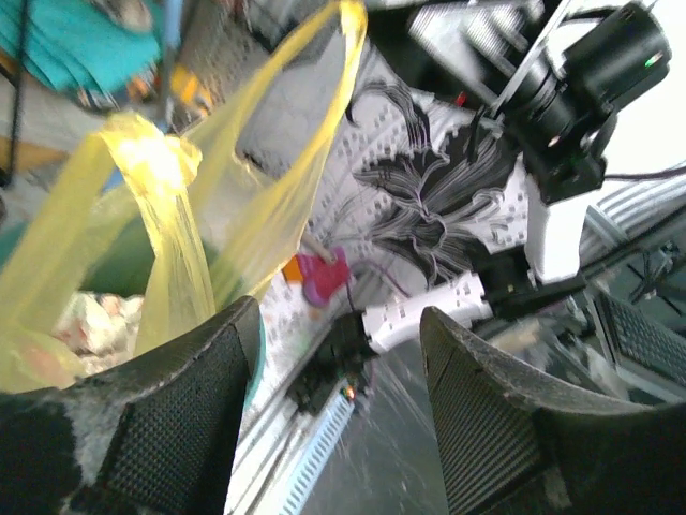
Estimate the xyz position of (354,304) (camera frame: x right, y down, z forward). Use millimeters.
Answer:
(26, 87, 928)

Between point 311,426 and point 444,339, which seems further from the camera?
point 311,426

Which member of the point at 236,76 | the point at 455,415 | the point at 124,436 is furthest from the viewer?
the point at 236,76

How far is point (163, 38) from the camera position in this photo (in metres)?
0.621

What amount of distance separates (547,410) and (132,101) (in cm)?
70.9

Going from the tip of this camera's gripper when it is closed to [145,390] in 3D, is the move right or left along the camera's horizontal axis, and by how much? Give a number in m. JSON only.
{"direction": "left", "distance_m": 0.031}

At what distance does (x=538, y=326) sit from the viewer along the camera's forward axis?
3.191 ft

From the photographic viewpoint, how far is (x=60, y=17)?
0.521 meters

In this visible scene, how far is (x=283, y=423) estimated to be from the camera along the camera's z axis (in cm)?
66.7

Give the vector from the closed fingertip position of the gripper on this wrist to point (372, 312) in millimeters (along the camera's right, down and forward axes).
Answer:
(53, 66, 565)

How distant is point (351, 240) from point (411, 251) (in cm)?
15.0

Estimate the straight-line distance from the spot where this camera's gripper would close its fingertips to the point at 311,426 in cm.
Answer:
59.9

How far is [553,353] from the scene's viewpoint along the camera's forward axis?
110.0 centimetres

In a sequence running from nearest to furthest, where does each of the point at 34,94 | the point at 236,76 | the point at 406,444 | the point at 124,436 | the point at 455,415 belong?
the point at 124,436 → the point at 455,415 → the point at 34,94 → the point at 406,444 → the point at 236,76

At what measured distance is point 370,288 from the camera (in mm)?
981

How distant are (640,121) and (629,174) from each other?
86 mm

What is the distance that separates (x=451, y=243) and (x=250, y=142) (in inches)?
20.96

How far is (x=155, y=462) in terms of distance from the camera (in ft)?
0.228

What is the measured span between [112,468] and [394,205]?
0.890 meters

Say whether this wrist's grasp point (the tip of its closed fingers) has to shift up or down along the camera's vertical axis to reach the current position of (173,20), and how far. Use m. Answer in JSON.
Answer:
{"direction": "up", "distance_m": 0.376}

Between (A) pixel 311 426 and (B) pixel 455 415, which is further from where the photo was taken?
(A) pixel 311 426

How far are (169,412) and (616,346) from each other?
77.6 centimetres

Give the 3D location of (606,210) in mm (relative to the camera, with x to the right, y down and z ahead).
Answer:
(470, -97, 737)

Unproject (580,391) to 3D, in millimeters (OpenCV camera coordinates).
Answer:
(44, 23, 76)

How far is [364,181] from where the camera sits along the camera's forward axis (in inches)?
36.48

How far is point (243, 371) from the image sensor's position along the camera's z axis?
0.417 ft

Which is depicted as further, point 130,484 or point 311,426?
point 311,426
